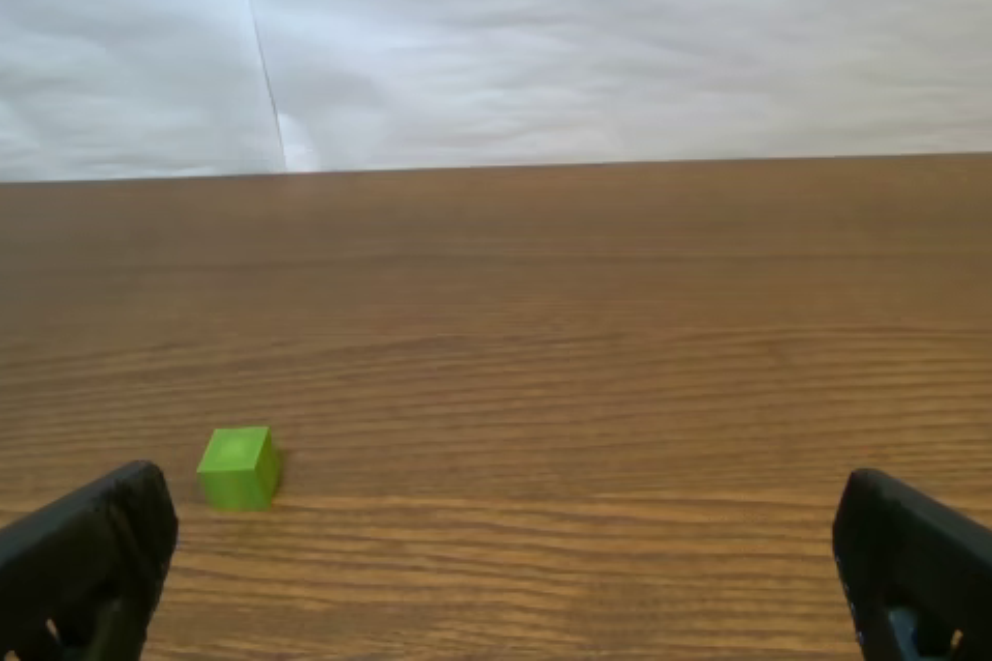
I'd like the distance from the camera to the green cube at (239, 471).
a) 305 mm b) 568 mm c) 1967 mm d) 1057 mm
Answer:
a
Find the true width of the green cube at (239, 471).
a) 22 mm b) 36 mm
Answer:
b
